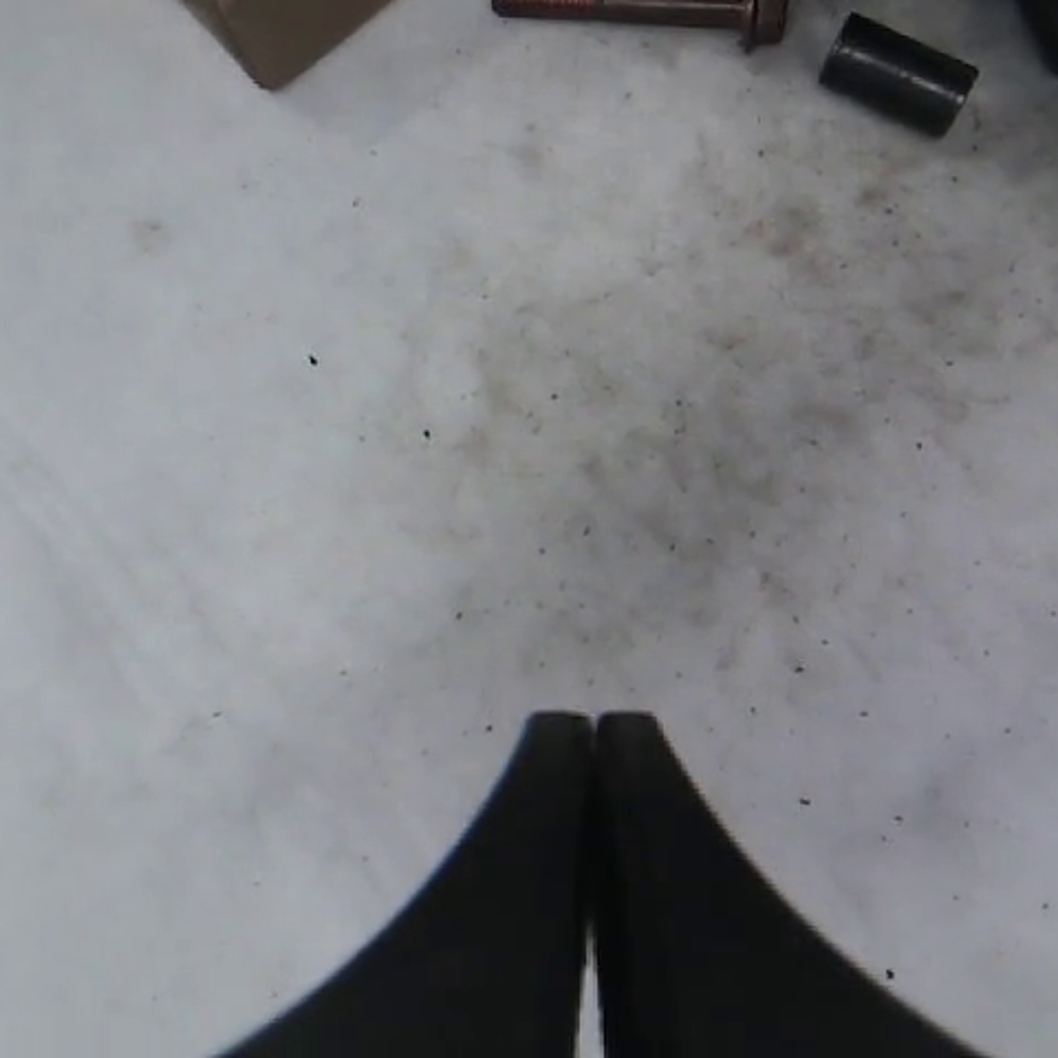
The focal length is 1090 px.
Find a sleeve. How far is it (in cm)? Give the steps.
Location: (898, 76)
Opposite edges: (834, 46), (962, 106)
Size in the image = sqrt((962 - 834)**2 + (106 - 46)**2) = 141 px
Actual size ~ 3.3 cm
Depth = focal length * actual size / size in the image = 1090 * 3.3 / 141 = 25.5 cm
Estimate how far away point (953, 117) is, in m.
0.259
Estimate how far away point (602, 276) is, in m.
0.268
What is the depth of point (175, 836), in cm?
24.9
